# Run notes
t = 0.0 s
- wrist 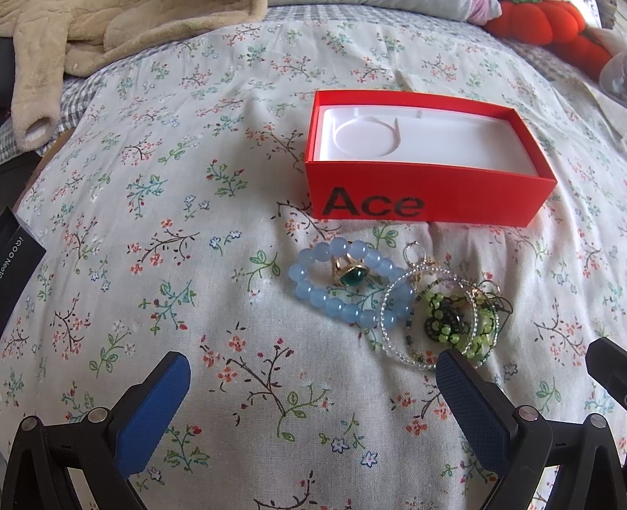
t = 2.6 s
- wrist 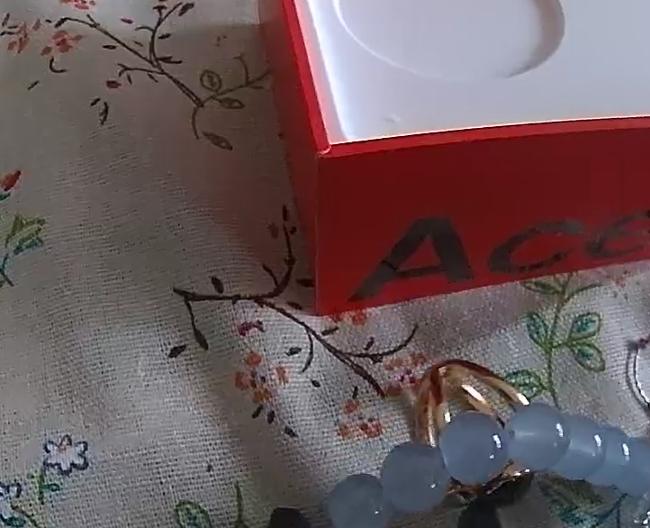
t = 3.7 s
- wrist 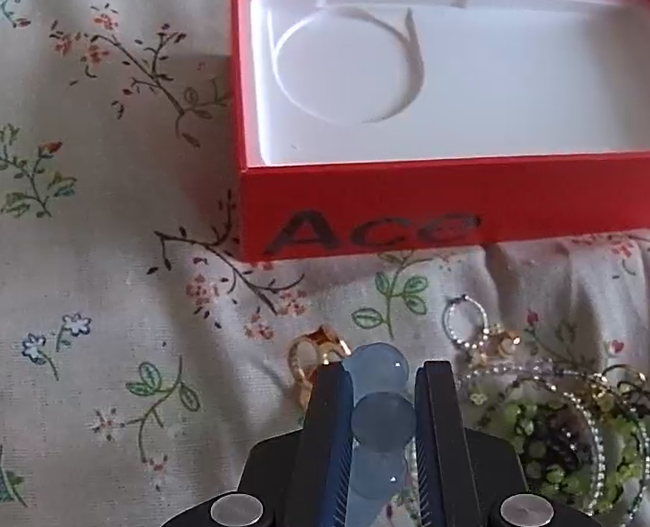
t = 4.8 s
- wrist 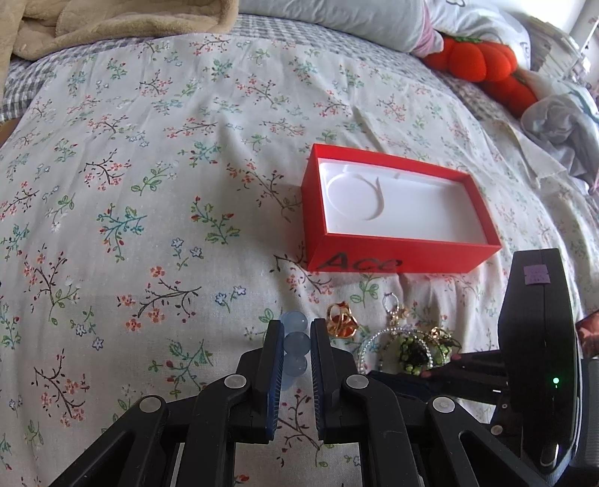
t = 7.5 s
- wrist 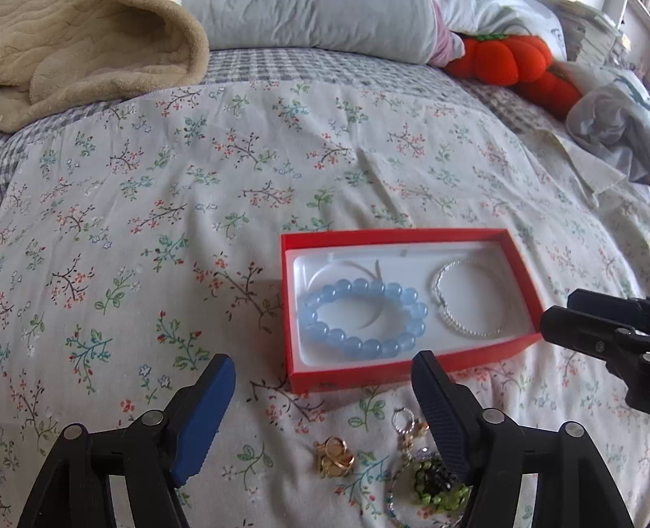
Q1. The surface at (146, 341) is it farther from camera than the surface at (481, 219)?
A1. No

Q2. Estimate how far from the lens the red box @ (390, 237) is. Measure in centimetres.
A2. 20.5 cm

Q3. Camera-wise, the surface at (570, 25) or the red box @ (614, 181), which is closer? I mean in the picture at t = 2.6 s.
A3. The red box @ (614, 181)

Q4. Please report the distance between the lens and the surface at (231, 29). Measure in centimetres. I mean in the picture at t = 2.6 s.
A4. 17.7 cm

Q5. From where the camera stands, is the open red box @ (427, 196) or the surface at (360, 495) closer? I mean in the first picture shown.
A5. The surface at (360, 495)

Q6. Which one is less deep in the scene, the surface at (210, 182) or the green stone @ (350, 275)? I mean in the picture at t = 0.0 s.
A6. The green stone @ (350, 275)

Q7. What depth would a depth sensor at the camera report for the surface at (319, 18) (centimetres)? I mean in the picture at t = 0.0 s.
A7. 36.9 cm

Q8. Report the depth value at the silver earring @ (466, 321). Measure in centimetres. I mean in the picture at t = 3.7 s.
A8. 22.2 cm

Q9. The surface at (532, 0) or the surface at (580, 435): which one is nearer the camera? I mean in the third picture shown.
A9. The surface at (580, 435)

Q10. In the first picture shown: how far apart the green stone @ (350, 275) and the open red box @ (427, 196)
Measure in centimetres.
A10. 7.5 cm

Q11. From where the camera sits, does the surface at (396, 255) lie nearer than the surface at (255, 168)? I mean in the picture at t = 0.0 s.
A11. Yes

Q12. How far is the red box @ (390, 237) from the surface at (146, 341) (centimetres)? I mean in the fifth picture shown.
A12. 19.3 cm

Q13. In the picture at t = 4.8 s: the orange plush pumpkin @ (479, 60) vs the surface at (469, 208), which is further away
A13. The orange plush pumpkin @ (479, 60)

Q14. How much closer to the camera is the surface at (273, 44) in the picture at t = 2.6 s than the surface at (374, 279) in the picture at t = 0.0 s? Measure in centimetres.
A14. 4.1 cm

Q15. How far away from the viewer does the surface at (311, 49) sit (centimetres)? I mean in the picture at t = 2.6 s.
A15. 11.8 cm

